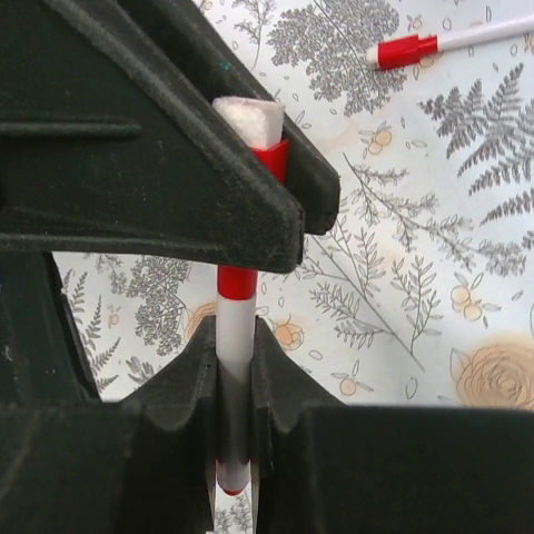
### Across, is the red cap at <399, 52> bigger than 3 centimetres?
No

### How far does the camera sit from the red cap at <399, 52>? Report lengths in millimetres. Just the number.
260

